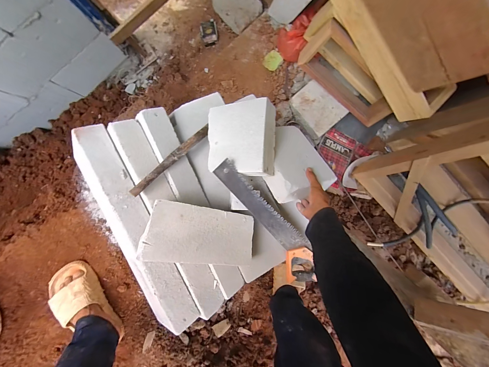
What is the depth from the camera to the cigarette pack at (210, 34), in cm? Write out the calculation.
Edge pixels: (210, 19), (210, 45)
Actual span across the line of sight ≈ 12.7 cm
Span in the image = 45 − 19 = 26 px
Focal length ≈ 220 px
Depth = focal length × actual span ÷ span in the image = 220 × 12.7 ÷ 26 = 107.5 cm
